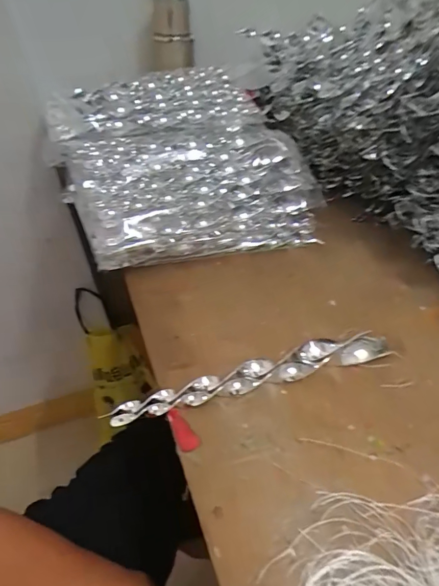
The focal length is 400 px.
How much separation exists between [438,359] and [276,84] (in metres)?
0.566

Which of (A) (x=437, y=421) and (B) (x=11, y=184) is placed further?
(B) (x=11, y=184)

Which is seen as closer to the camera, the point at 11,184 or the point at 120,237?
the point at 120,237

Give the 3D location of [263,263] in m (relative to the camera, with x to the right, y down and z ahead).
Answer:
(0.058, -0.040, 0.534)

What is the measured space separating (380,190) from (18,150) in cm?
52.8

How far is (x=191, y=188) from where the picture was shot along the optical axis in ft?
1.629

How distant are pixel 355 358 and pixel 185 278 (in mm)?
232

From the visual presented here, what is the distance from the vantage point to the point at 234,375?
0.399m

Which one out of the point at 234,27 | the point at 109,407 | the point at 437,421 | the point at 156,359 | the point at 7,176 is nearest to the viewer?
the point at 437,421

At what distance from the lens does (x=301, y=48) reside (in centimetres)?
63.7

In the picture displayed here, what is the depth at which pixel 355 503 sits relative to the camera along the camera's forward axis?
0.324 meters

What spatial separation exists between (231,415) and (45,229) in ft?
1.792

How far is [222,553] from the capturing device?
0.304 metres

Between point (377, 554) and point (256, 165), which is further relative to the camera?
point (256, 165)

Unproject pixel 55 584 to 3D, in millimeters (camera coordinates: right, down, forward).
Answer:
(-140, 249, 341)

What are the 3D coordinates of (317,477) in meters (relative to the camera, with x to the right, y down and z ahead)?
(0.083, 0.157, 0.340)

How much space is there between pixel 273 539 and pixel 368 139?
503mm

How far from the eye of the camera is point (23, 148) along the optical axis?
568 millimetres

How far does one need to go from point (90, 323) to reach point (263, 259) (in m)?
0.538

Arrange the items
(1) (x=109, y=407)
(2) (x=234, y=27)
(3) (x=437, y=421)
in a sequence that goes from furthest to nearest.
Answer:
(1) (x=109, y=407)
(2) (x=234, y=27)
(3) (x=437, y=421)

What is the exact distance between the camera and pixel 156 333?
0.465 meters

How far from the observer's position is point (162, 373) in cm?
41.7

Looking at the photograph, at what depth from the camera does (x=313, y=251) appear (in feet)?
1.795
